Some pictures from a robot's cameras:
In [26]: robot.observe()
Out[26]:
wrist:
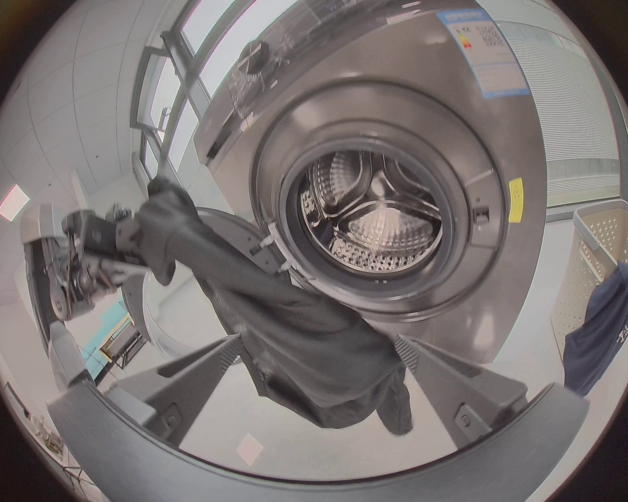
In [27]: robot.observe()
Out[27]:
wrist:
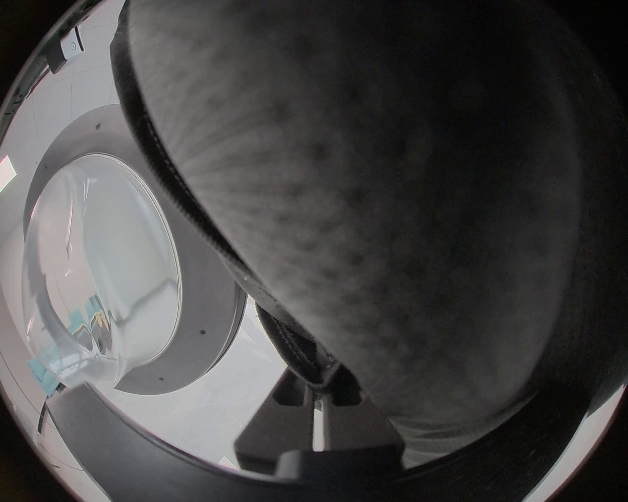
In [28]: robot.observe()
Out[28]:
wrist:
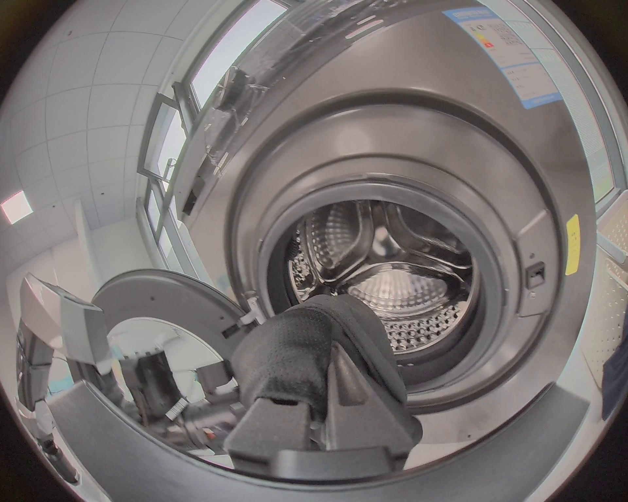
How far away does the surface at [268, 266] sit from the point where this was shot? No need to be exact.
Around 233 millimeters
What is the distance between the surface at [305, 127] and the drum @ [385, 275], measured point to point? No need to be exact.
Around 423 millimeters
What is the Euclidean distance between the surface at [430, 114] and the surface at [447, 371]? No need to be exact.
Around 276 millimeters
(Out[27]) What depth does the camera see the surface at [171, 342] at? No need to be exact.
Around 167 millimeters
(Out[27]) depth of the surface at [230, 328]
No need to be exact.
Around 198 millimeters
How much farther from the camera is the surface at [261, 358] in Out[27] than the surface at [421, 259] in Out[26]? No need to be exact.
167 millimeters
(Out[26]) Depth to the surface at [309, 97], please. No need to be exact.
Around 178 millimeters
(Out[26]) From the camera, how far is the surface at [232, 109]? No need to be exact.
Around 220 millimeters
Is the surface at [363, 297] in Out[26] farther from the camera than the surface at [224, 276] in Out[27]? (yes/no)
Yes
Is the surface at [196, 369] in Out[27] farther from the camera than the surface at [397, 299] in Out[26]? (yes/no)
No
